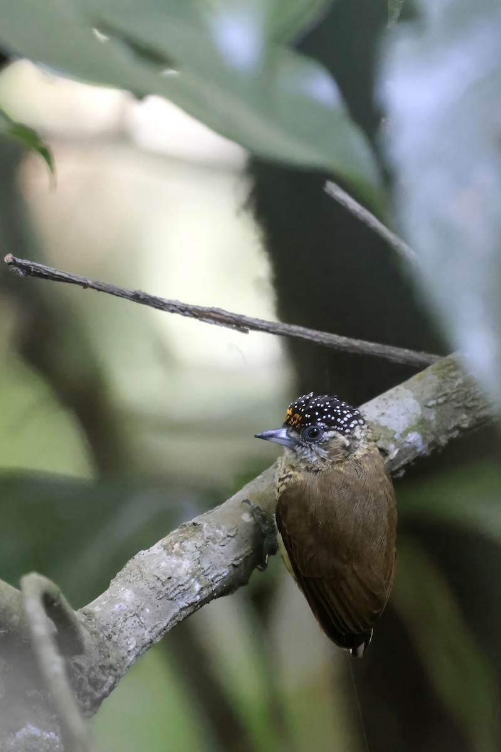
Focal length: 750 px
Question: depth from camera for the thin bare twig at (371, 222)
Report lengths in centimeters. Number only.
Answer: 22.3

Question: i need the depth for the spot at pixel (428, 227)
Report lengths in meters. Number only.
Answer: 0.213

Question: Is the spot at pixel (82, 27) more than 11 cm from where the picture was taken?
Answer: Yes

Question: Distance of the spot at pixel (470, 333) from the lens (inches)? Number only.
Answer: 8.2

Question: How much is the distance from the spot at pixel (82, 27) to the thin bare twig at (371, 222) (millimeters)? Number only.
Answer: 98

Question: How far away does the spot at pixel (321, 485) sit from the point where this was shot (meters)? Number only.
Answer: 0.196

